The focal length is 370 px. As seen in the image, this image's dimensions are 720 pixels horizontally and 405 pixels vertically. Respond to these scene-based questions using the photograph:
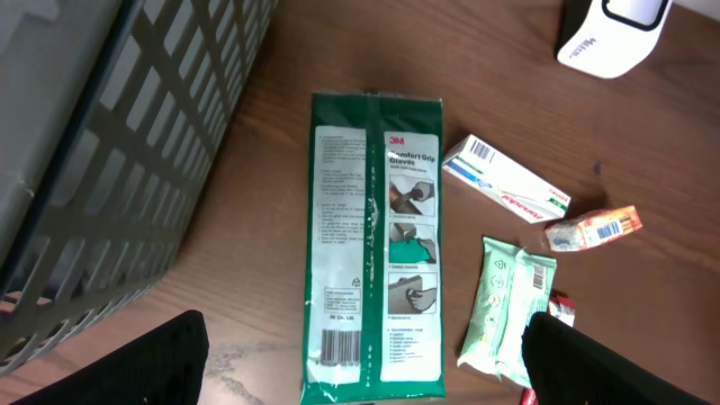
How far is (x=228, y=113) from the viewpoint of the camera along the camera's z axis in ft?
1.018

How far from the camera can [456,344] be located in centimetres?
36.7

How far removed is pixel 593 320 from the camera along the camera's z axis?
39.8 cm

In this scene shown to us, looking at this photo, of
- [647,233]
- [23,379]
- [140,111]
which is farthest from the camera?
[647,233]

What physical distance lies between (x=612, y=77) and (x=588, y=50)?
6.1cm

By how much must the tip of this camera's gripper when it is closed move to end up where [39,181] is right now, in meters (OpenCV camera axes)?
(-0.092, -0.040, 0.009)

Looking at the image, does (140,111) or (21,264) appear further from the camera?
(140,111)

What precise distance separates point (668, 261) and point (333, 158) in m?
0.411

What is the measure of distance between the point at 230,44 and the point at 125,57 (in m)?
0.123

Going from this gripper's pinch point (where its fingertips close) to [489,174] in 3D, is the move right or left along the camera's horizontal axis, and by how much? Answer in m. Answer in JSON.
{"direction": "right", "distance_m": 0.126}

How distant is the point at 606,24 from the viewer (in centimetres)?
38.6

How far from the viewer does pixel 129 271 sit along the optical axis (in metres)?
0.216

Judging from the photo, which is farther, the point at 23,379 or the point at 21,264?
the point at 23,379

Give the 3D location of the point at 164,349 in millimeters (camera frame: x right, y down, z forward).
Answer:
(-43, 32, 78)

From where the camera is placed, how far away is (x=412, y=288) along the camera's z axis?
0.351m

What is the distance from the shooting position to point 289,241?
1.164 ft

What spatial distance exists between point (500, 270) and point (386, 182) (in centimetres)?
14.4

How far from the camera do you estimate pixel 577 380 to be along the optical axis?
0.073 metres

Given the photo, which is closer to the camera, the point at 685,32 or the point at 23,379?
the point at 23,379

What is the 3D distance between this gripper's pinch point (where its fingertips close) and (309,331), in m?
0.259

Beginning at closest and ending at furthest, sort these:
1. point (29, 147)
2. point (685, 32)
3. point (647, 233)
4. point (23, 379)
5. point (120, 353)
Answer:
point (120, 353) → point (29, 147) → point (23, 379) → point (647, 233) → point (685, 32)

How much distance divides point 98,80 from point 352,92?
0.295 meters

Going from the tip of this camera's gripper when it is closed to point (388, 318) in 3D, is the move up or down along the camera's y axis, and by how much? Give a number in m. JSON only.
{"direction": "down", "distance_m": 0.075}

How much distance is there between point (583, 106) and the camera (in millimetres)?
438

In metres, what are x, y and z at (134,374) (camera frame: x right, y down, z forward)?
(-0.043, 0.032, 0.068)

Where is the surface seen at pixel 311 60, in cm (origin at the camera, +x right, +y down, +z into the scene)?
(-5.4, -15.2, 38.6)

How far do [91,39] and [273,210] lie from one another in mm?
259
